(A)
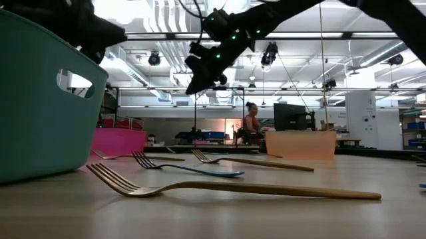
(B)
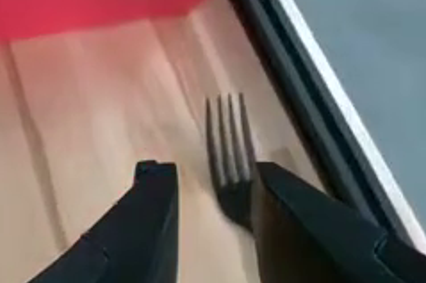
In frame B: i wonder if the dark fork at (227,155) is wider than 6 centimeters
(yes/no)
no

